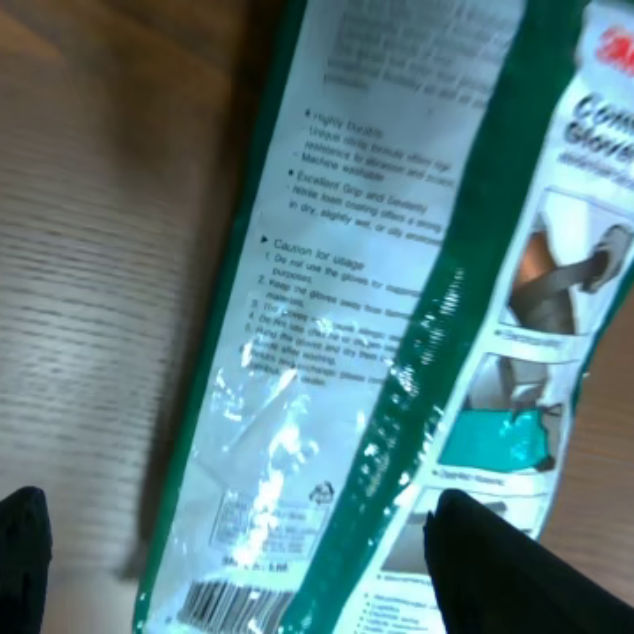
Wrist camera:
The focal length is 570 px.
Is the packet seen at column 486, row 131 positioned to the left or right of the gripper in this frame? right
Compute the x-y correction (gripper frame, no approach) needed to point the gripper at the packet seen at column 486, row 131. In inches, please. right: 2.6 inches, up: 2.0 inches
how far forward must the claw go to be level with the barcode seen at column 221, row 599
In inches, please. ~2.4 inches
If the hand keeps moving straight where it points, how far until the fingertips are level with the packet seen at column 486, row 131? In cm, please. ~8.0 centimetres
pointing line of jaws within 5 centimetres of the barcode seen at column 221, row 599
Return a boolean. false
